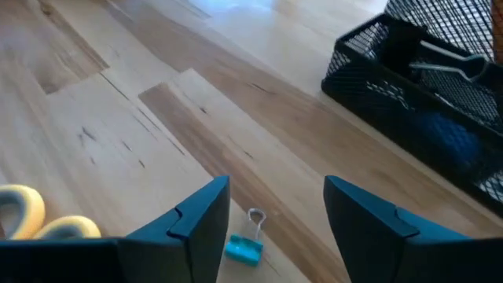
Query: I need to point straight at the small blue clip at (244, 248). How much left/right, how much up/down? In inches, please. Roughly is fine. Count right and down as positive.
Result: -1, 1
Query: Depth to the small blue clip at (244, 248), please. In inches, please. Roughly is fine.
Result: 4
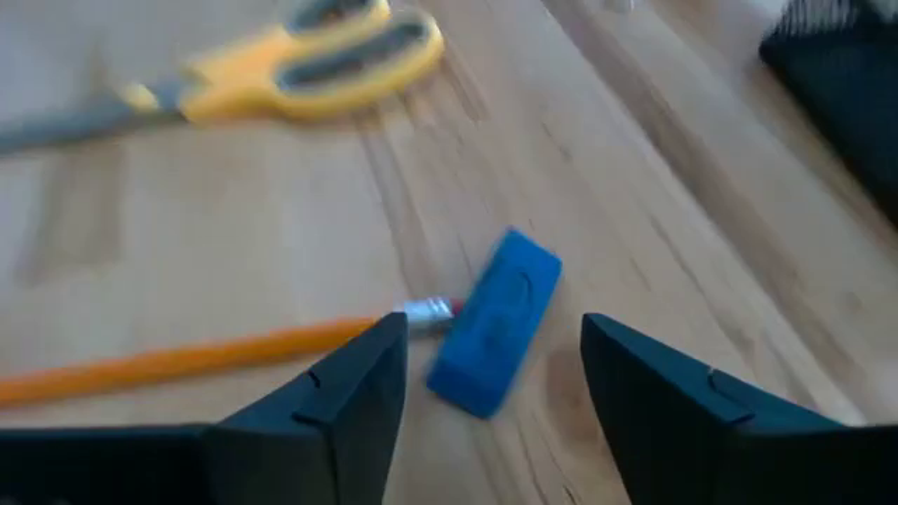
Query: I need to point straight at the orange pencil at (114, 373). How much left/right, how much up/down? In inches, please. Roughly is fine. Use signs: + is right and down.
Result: -4, 1
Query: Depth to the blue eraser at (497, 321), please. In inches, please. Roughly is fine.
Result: 5
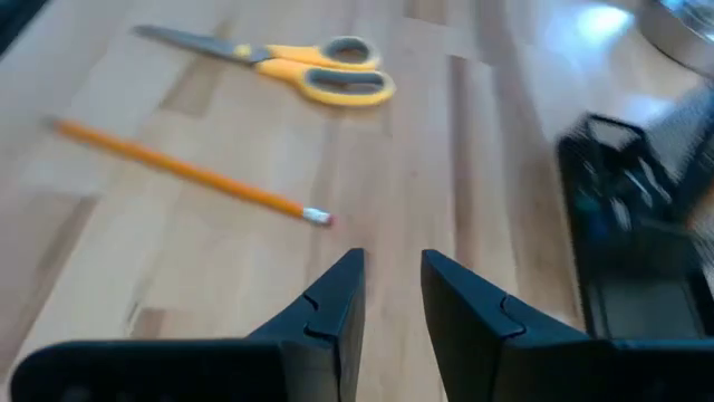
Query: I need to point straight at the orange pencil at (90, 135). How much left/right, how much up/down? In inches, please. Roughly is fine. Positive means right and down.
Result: -7, -1
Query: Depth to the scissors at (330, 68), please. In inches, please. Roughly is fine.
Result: 11
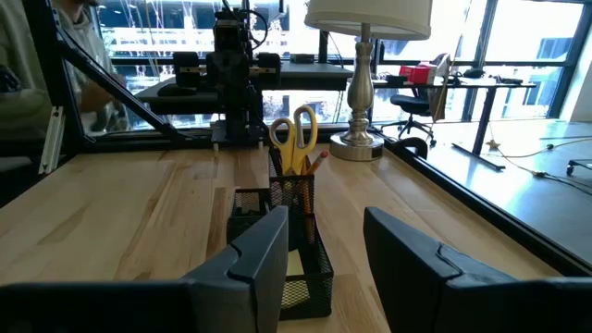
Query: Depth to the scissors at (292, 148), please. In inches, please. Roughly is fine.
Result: 16
